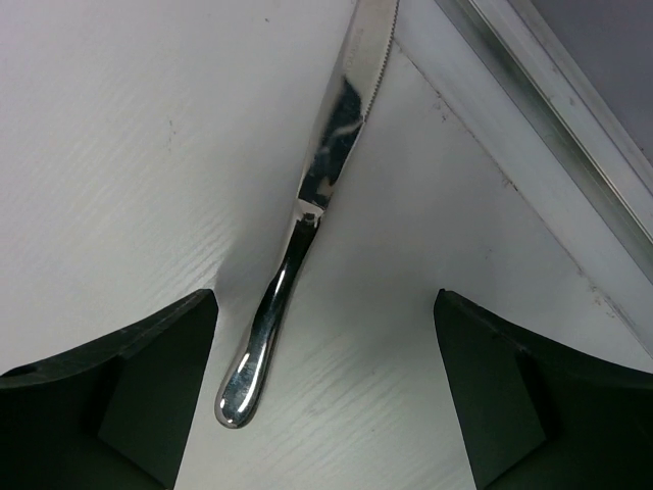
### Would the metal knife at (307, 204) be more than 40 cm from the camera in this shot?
no

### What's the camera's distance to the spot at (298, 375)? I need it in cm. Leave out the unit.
16.0

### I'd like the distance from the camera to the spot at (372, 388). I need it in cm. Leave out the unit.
15.9

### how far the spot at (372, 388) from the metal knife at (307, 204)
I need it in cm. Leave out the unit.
7.7

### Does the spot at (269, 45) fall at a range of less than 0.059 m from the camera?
no

